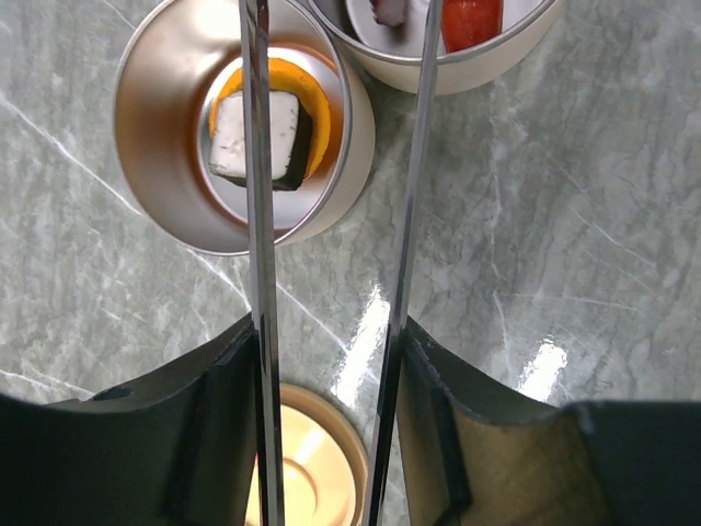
> Less than 480 mm from the camera: is that where the point at (26, 284) is?
Options: No | Yes
Yes
> is the point at (230, 225) closer than 200 mm to the camera
Options: No | Yes
No
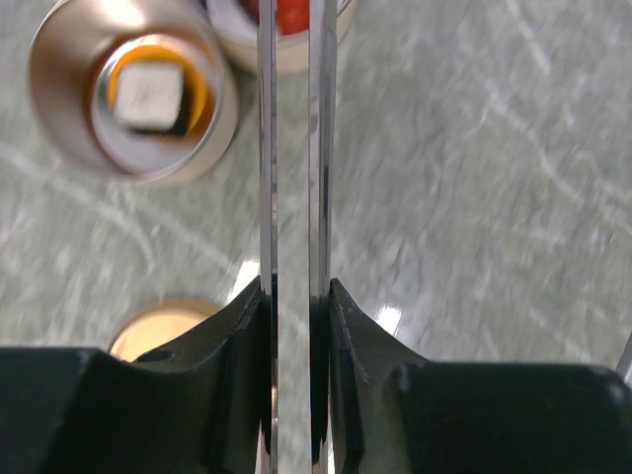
> Less than 500 mm from the camera: is that where the point at (459, 21) is?
Options: No | Yes
Yes
> is the point at (135, 105) closer than 400 mm to the camera
Options: No | Yes
Yes
